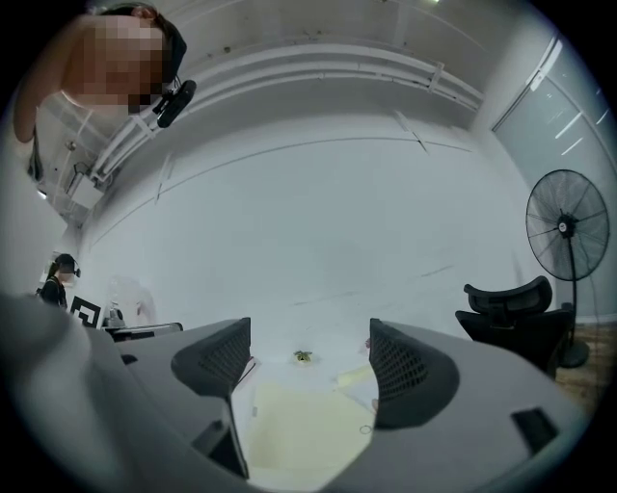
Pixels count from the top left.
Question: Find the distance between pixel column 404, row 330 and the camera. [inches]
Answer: 2.6 in

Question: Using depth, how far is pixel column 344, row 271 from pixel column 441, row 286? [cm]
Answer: 59.8 cm

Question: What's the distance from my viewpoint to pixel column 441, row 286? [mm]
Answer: 657 mm

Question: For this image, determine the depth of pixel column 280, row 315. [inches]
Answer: 27.0 in

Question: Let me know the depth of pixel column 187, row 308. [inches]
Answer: 28.2 in

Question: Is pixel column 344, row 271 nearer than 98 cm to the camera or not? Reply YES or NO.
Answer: YES

